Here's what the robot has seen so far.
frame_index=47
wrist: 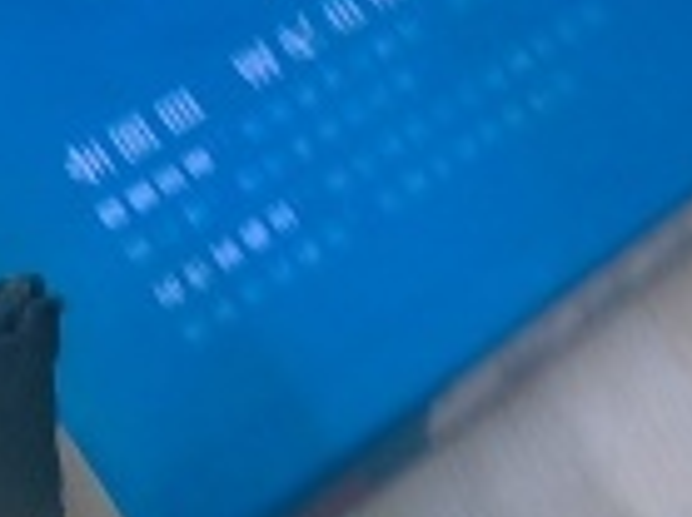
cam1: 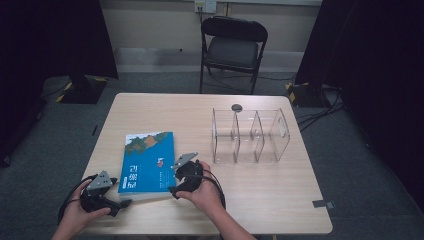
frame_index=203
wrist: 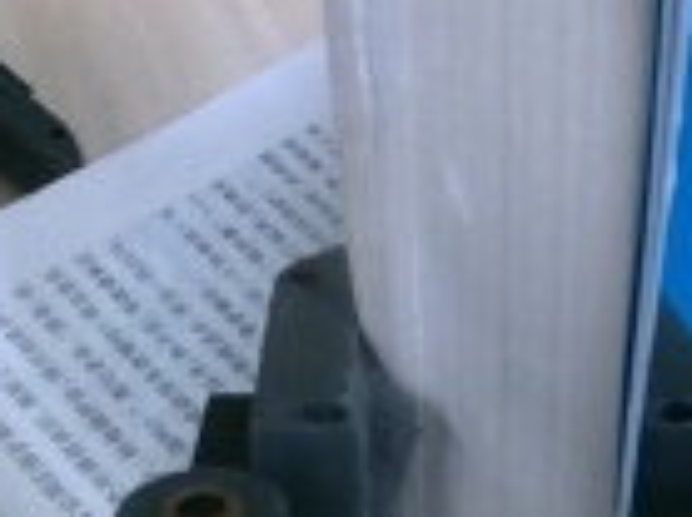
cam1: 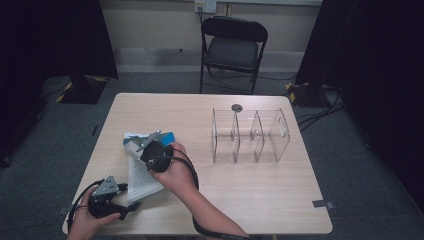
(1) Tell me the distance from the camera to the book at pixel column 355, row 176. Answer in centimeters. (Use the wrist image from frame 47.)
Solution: 13.0
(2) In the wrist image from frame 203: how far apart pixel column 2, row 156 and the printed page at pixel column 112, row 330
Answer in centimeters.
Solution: 6.4
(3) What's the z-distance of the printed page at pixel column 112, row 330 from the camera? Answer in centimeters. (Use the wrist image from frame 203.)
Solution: 19.2
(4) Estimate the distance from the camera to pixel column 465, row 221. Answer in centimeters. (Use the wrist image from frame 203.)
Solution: 7.9
